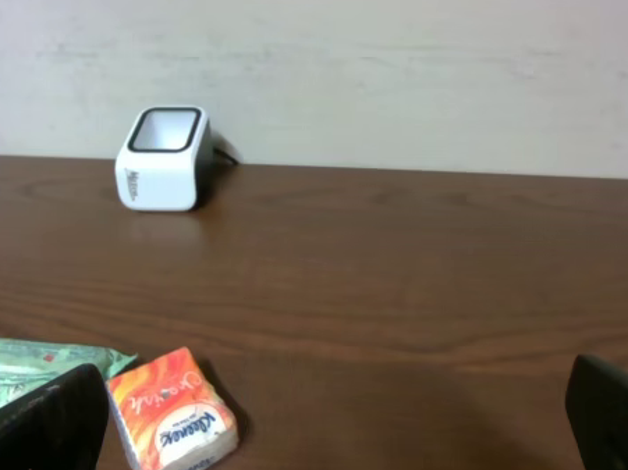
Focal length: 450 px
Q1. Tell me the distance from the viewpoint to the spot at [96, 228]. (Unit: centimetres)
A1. Estimated at 48.4 centimetres.

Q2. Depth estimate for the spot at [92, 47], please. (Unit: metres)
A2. Depth: 0.580 metres.

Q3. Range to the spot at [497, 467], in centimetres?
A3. The camera is 24.3 centimetres from the spot at [497, 467].

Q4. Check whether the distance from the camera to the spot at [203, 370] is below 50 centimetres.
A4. Yes

